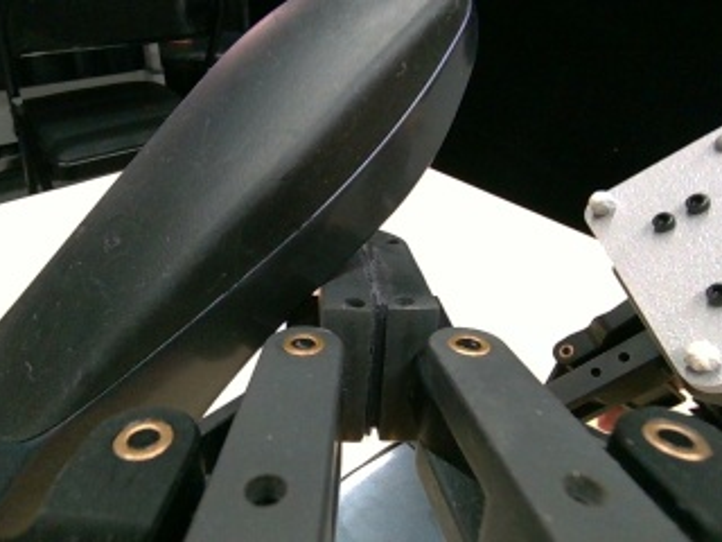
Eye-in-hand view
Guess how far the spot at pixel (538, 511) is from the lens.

48mm

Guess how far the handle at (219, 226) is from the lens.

80mm

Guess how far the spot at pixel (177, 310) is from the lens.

79mm

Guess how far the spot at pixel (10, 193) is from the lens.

1639mm

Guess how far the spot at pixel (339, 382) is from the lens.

67mm

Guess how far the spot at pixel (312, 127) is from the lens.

82mm

